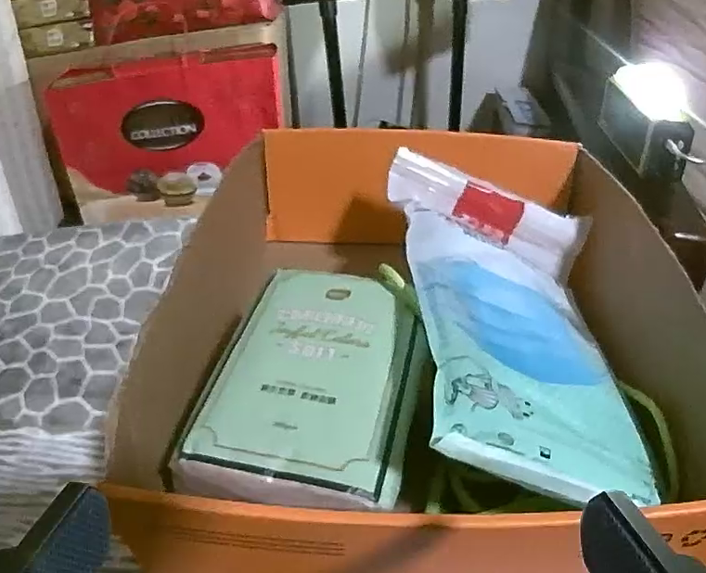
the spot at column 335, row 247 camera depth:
43.4 cm
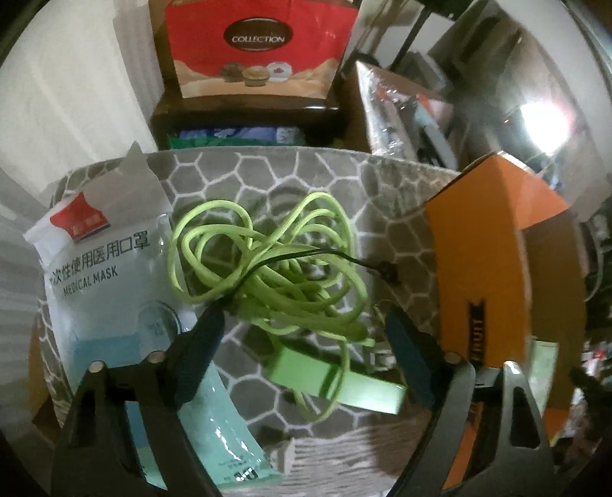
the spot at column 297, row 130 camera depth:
51.2 cm
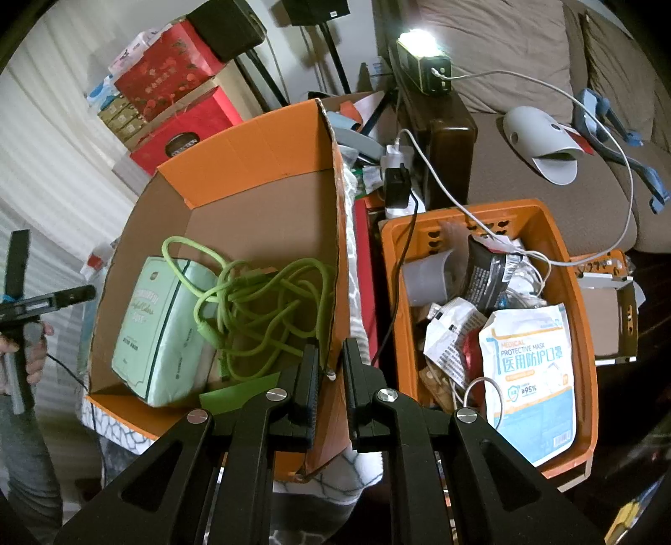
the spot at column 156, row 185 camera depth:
29.0 cm
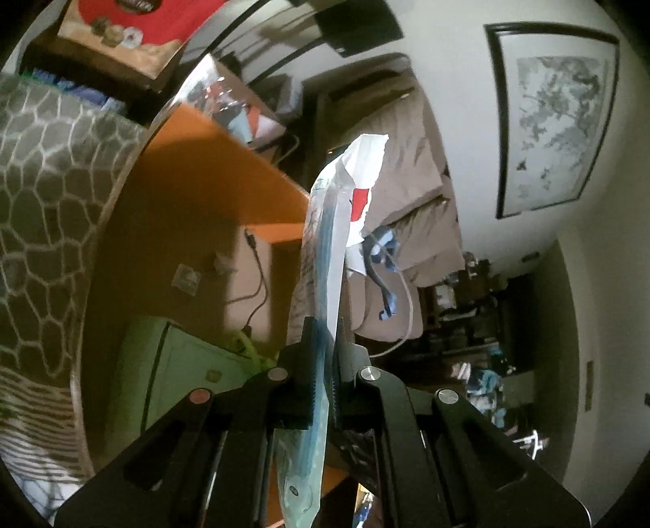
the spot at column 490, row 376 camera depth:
191.7 cm
